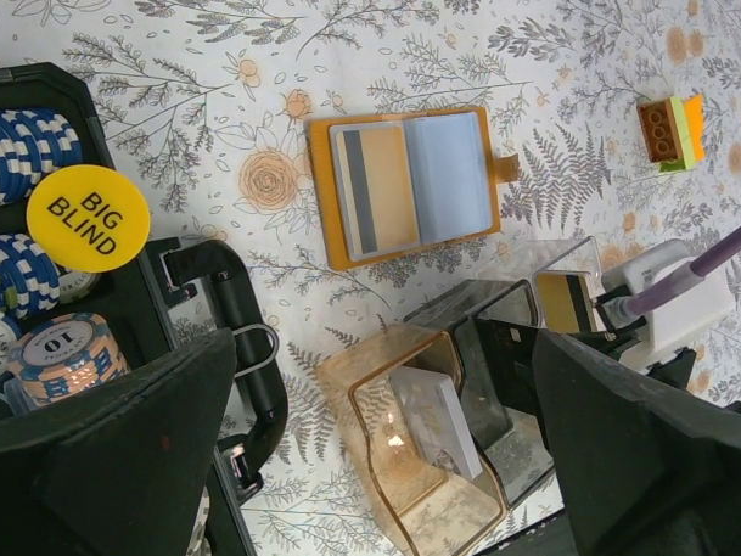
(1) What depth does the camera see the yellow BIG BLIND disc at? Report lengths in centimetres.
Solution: 23.9
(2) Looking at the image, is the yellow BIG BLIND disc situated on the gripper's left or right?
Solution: left
